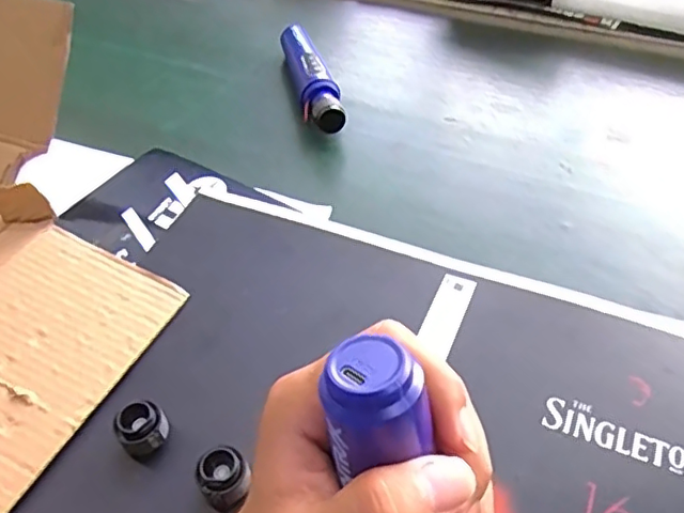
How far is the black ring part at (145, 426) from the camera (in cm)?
38.0
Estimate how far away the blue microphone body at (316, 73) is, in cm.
66.1
